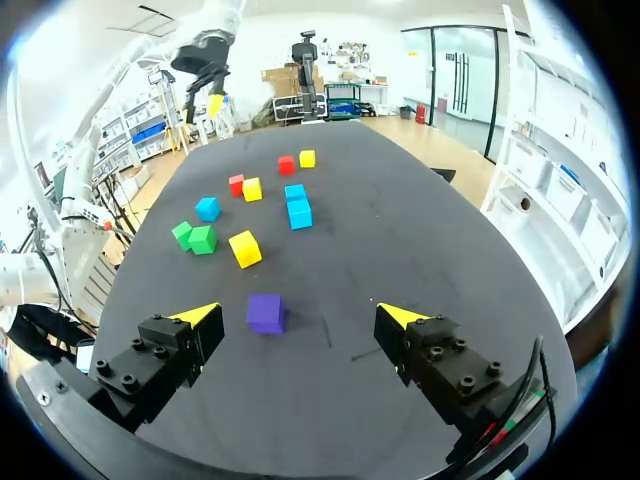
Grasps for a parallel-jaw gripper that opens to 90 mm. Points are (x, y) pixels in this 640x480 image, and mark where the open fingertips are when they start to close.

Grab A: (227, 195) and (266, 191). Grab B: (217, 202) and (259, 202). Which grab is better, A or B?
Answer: A

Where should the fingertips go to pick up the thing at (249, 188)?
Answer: [[226, 190], [267, 191]]

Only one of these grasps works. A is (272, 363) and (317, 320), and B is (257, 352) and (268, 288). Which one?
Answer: B

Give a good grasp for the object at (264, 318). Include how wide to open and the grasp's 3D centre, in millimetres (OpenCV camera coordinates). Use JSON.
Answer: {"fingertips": [[245, 318], [295, 318]], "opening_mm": 52, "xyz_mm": [-36, 87, 198]}

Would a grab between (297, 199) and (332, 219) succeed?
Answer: No

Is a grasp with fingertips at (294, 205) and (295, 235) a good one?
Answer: Yes

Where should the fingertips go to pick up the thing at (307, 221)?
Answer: [[282, 221], [317, 215]]

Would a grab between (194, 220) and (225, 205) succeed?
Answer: Yes

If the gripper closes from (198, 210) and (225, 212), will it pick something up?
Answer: Yes

